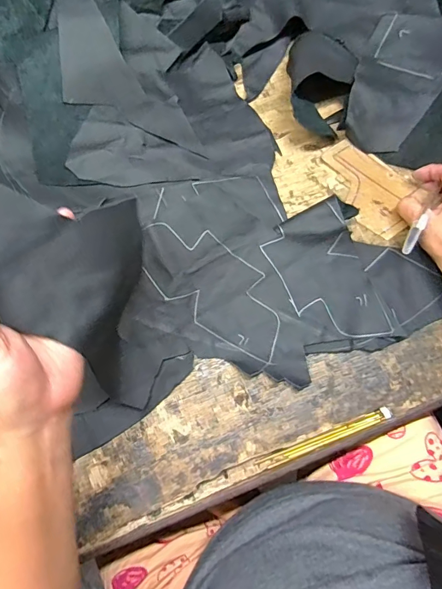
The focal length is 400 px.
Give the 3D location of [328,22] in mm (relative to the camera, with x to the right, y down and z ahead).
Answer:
(134, -340, 494)

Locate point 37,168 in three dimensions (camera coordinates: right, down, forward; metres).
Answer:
(-0.199, -0.137, 0.427)

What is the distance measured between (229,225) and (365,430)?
252mm

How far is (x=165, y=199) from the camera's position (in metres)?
0.43

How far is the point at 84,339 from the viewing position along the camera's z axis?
275 mm

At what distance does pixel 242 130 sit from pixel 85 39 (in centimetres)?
20.6

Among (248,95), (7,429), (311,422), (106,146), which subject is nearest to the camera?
(7,429)

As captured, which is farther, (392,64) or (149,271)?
(392,64)

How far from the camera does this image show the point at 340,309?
0.42m

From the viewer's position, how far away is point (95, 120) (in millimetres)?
434

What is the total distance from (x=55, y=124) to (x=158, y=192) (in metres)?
0.14

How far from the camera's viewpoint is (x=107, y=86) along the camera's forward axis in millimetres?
453

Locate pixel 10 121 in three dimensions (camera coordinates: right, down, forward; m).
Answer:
(-0.231, -0.190, 0.428)

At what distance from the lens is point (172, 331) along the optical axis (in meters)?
0.41

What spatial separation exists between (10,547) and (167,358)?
196mm

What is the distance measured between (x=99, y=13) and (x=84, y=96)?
0.317ft

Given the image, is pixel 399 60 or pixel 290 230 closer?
pixel 290 230

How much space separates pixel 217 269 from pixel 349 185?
0.19 m

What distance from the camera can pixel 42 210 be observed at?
0.24 meters

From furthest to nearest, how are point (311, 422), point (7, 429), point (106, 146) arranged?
point (106, 146) > point (311, 422) > point (7, 429)

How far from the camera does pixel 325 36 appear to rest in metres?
0.48

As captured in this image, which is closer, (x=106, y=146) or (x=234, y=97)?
(x=106, y=146)

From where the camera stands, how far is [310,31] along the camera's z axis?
0.48 m
